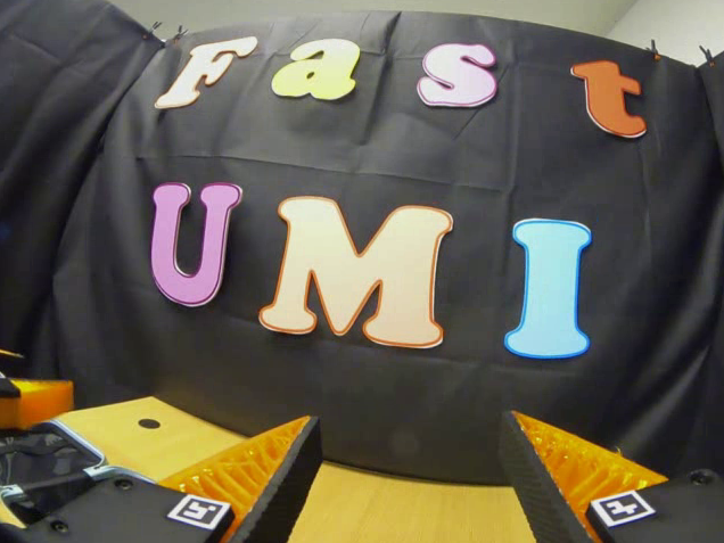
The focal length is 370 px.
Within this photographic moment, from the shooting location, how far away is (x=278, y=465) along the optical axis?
11.1 cm

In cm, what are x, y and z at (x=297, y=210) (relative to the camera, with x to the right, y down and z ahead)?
(-14.0, -14.7, 76.5)

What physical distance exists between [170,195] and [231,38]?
26.93 inches

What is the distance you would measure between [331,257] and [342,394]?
12.45 inches

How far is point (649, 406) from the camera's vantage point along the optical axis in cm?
57.8

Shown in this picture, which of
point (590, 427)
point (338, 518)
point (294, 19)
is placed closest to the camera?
point (338, 518)

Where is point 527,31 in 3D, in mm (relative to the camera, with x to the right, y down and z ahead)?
(441, -782, 745)

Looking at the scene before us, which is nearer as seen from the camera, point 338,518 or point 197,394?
point 338,518

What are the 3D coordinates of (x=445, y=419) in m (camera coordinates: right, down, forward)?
(0.156, 0.336, 0.658)

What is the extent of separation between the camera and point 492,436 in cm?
63.5

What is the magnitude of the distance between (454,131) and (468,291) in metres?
0.41

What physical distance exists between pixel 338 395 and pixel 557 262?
538mm

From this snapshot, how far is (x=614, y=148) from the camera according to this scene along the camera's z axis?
648mm

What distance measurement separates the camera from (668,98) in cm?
60.7

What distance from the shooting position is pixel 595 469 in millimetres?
83

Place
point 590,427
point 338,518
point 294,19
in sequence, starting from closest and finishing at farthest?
point 338,518, point 590,427, point 294,19

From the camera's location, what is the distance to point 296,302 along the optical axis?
0.74 m

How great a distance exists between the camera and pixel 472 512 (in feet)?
1.77

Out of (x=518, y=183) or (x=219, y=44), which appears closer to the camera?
(x=518, y=183)

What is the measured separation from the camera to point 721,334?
509mm

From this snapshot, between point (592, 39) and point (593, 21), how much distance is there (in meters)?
1.69

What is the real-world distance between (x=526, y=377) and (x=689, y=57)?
1.67m

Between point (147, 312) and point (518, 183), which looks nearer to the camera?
point (518, 183)
